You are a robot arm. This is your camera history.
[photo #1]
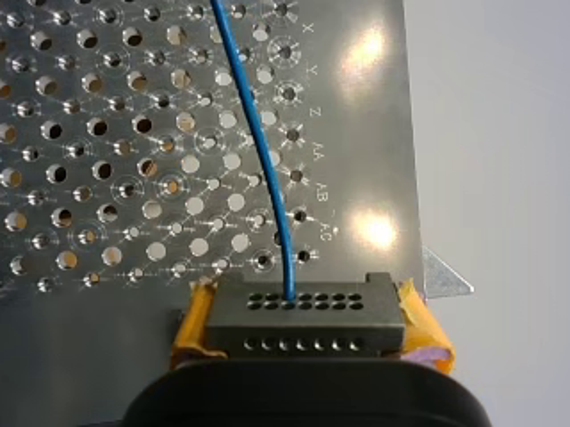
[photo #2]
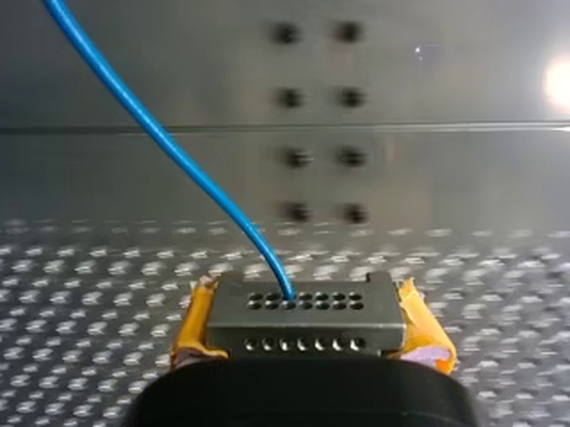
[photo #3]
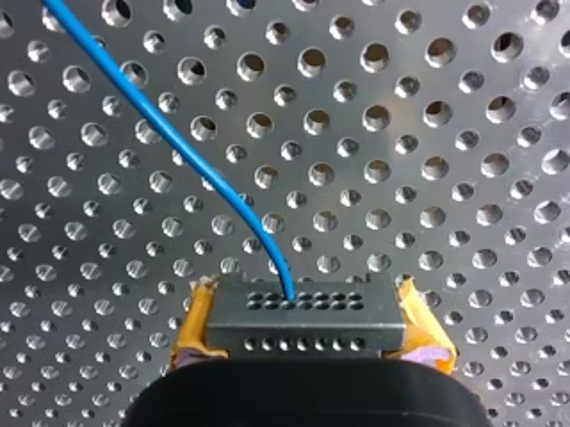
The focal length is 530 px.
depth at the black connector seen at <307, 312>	4.5 inches
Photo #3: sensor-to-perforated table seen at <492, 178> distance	7.5 inches
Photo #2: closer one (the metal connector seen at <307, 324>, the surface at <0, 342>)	the metal connector seen at <307, 324>
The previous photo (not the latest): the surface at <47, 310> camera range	12.9 inches
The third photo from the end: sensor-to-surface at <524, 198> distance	12.0 inches
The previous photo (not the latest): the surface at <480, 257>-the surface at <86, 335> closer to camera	the surface at <480, 257>
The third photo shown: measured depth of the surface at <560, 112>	7.0 inches
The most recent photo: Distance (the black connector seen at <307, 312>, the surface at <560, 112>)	4.8 inches
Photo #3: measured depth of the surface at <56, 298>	9.4 inches
